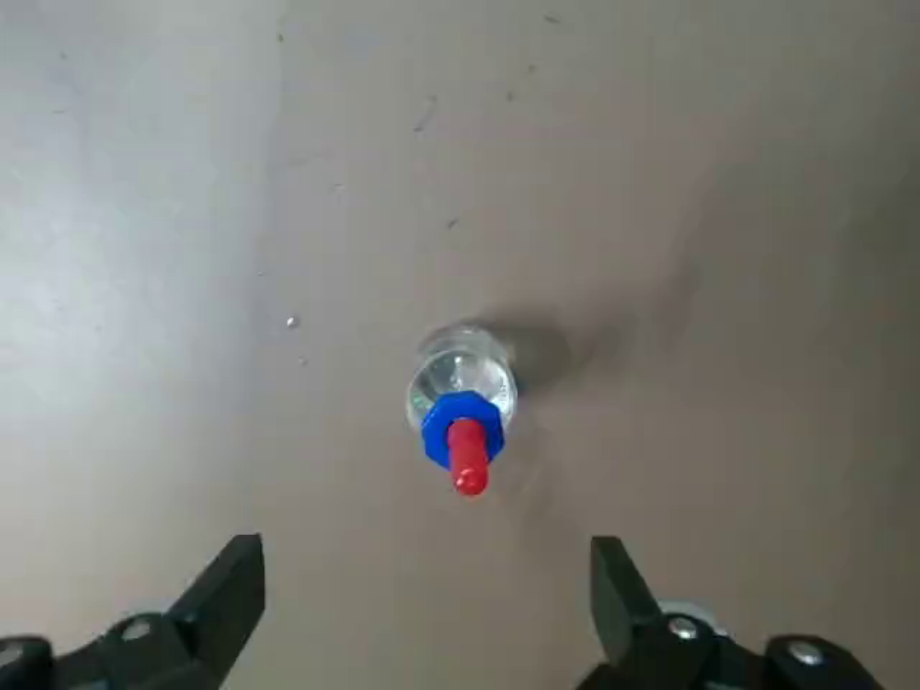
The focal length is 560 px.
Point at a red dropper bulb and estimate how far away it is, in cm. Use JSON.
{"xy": [467, 446], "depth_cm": 21.8}
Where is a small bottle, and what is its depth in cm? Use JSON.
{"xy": [462, 398], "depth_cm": 23.7}
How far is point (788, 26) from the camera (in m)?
0.29
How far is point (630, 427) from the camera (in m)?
0.35
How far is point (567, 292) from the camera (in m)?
0.33
